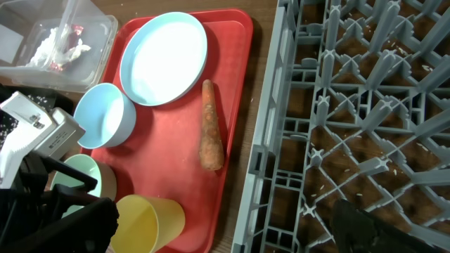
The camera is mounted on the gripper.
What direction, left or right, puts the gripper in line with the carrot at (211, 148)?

The answer is left.

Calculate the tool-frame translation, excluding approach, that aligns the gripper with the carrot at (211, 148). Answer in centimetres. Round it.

It's 2 centimetres left and 9 centimetres down in the gripper's frame.

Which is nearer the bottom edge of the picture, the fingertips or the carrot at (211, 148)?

The fingertips are closer to the bottom edge than the carrot at (211, 148).

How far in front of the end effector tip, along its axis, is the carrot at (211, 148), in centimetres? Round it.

20 centimetres from the fingertips.

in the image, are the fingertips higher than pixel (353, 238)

Yes.

